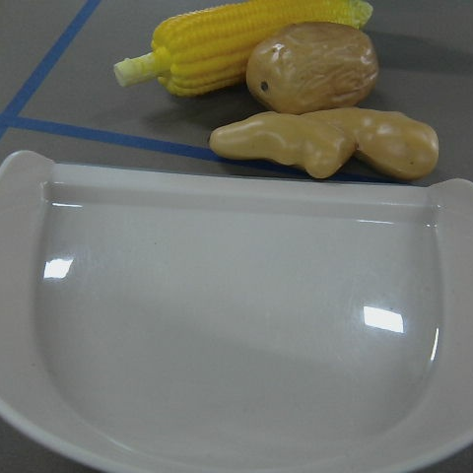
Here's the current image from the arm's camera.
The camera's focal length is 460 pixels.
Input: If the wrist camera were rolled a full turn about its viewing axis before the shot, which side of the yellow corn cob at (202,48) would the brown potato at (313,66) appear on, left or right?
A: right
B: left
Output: A
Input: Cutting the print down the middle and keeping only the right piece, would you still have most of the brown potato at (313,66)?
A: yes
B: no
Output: A
